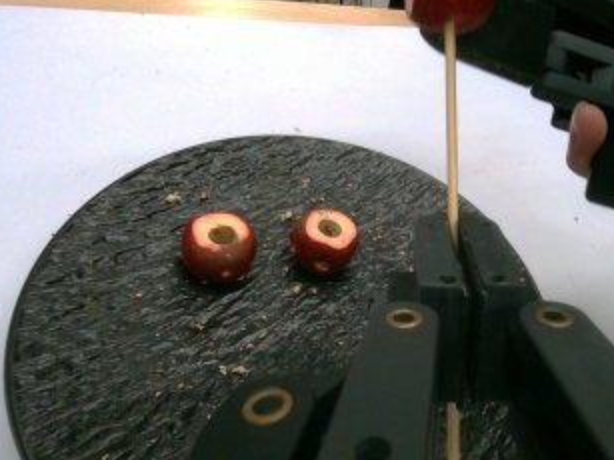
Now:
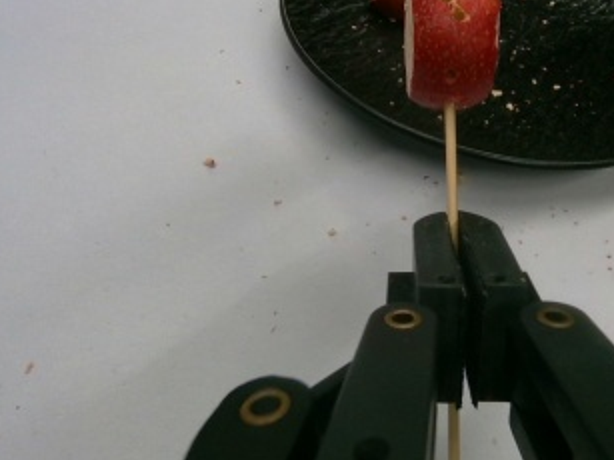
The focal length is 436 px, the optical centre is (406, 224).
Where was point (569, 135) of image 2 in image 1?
out of view
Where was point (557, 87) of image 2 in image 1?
hidden
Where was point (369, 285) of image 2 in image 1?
out of view
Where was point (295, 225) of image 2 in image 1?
out of view
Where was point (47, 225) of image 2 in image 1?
out of view
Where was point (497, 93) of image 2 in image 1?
hidden
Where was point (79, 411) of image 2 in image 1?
out of view
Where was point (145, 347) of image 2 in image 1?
out of view
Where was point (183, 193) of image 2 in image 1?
out of view
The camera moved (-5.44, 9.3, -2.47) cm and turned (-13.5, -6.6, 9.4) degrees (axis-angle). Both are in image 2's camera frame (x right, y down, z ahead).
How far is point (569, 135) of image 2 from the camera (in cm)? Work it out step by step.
Match in image 1: out of view, so can't triangulate
Depth by eye ≈ 17.5 cm
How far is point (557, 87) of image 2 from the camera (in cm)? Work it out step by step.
Match in image 1: hidden, so can't triangulate
Depth by eye ≈ 20.1 cm
